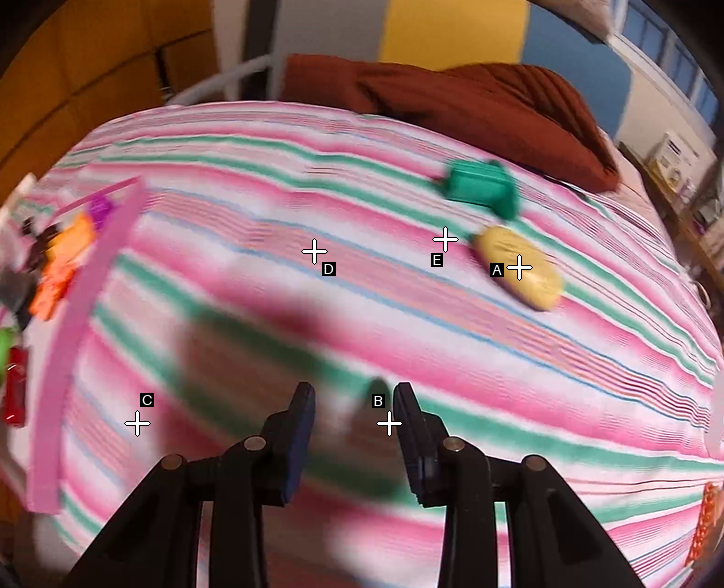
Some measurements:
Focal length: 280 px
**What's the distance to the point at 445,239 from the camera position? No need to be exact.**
20 cm

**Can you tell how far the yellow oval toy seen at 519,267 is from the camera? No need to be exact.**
17 cm

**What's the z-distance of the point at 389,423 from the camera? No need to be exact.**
13 cm

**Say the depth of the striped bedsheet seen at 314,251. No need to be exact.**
18 cm

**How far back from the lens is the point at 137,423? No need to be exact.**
11 cm

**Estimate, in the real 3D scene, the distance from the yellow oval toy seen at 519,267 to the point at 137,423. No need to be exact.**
26 cm

